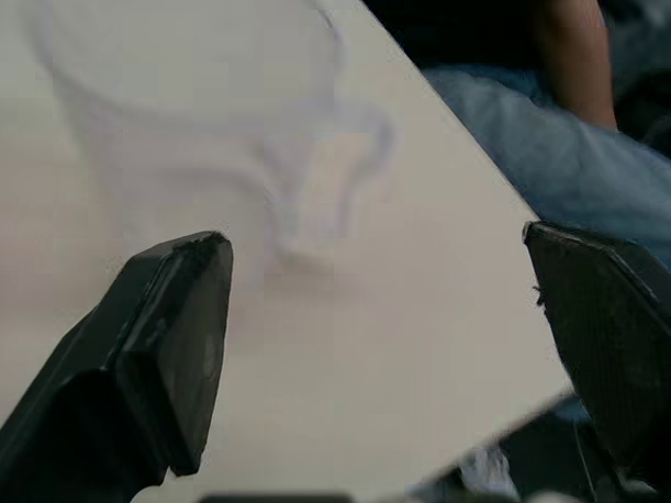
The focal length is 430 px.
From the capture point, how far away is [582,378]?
3.07 inches

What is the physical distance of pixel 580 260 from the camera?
0.076 metres

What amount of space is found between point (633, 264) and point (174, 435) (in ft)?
0.250

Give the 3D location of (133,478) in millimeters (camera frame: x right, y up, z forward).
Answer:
(-30, -34, 63)

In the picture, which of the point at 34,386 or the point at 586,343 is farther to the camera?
the point at 586,343

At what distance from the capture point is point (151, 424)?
0.200 ft

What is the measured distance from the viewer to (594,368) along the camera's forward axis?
0.073 m

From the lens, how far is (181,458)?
6.7 centimetres

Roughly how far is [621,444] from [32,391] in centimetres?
8.7

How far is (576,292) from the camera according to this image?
78 mm

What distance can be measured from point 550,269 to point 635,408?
3.1cm

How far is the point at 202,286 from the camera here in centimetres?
7.5

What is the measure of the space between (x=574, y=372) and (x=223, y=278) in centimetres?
7.2

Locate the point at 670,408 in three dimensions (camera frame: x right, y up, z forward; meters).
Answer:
(0.046, -0.021, 0.058)

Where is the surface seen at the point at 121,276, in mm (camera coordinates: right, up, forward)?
(-34, -4, 67)

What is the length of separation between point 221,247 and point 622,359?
75 millimetres

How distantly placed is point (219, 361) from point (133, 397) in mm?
30

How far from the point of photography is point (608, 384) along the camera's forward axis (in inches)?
2.76

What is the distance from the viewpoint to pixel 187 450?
66 mm
